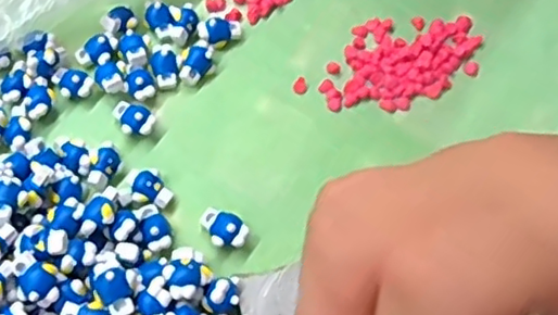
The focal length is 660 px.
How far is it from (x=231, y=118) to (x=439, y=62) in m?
0.107

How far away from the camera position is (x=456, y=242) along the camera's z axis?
0.426 feet

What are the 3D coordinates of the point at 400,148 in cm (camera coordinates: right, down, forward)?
(5.6, -0.5, 32.1)

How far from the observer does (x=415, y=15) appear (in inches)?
13.98

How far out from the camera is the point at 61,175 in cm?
28.7

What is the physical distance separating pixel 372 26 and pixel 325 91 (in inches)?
1.81

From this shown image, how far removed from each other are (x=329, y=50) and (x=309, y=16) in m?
0.023

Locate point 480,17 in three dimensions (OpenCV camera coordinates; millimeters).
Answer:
(104, -74, 356)

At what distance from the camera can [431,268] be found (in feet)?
0.419

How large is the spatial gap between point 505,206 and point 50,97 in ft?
0.758

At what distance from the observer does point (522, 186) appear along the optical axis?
0.142m

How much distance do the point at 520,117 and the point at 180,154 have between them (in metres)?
0.165

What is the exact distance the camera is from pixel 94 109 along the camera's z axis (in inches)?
12.29

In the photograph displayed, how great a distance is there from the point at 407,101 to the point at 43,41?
0.181m

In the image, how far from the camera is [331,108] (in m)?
0.326

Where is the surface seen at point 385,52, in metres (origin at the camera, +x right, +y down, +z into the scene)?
(0.053, -0.053, 0.338)

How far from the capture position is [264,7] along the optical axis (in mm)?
341

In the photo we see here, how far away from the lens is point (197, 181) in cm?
30.4
